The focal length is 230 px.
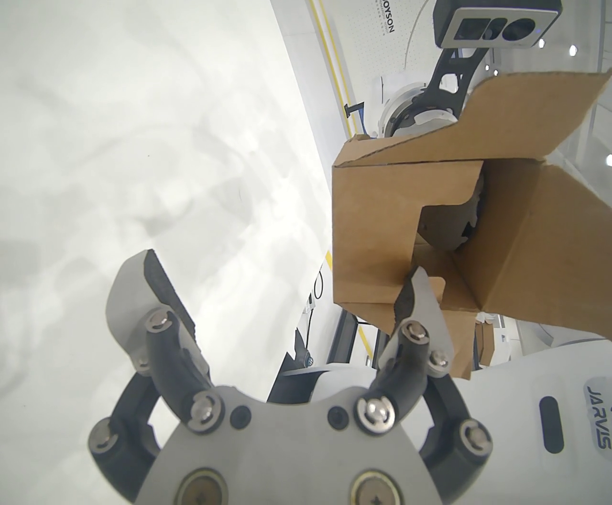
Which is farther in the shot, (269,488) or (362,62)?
(362,62)

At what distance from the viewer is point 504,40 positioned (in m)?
0.12

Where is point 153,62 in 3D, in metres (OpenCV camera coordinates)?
(-0.156, -0.217, 0.240)

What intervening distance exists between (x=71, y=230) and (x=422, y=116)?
31.9 cm

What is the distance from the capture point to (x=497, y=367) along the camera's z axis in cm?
36.0

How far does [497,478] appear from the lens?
25.9cm

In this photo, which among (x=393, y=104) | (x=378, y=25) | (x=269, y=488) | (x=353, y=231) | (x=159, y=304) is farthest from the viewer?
(x=378, y=25)

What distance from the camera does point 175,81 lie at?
0.26 meters

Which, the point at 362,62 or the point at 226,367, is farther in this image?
the point at 362,62

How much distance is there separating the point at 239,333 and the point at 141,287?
11.35 inches

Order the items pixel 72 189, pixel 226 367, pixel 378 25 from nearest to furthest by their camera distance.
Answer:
pixel 72 189 < pixel 226 367 < pixel 378 25

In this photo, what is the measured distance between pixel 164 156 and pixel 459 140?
0.915 feet

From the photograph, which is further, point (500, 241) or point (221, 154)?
point (221, 154)

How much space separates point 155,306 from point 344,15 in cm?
311.8

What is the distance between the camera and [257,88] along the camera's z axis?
398mm

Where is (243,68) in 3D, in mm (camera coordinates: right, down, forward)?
(-81, -313, 367)

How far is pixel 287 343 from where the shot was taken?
0.47m

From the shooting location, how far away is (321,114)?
6.878 ft

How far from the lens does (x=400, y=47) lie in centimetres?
204.7

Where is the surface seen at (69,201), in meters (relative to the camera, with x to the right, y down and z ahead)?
(-0.186, -0.046, 0.180)

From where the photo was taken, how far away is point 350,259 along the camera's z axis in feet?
0.39

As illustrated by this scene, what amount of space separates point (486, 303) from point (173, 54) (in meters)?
0.39

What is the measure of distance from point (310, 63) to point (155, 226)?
242.3 cm
